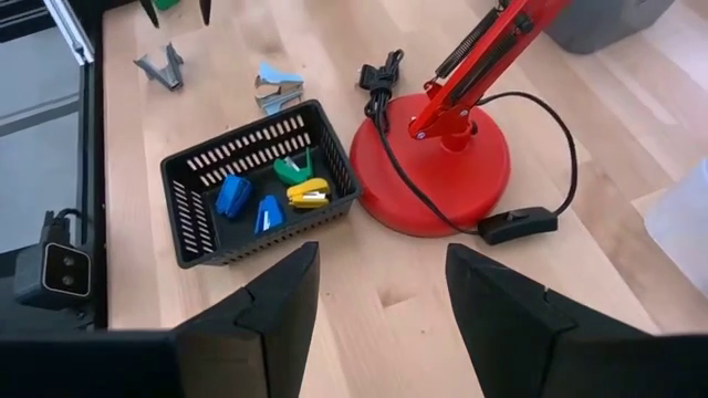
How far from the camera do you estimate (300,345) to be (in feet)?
0.270

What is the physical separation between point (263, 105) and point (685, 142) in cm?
41.8

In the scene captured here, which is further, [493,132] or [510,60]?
[493,132]

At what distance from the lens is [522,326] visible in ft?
0.222

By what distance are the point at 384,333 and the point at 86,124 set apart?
1.383ft

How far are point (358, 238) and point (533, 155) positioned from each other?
0.187 meters

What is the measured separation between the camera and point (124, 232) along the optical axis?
0.360 m

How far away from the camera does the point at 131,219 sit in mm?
365

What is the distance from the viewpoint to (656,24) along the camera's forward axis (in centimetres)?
40.0

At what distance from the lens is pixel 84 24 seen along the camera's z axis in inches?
19.50

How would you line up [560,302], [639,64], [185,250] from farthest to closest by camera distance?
[639,64], [185,250], [560,302]

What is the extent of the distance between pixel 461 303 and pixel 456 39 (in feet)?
1.334

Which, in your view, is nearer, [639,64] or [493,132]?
[493,132]

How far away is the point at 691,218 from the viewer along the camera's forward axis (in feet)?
0.870

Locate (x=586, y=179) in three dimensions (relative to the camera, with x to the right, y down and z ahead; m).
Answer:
(0.215, -0.017, 0.327)

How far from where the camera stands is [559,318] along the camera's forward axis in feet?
0.206

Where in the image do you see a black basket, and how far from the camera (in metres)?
[189, 210], 0.325 metres

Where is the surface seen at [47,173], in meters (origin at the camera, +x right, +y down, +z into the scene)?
(-1.216, -0.102, 1.415)
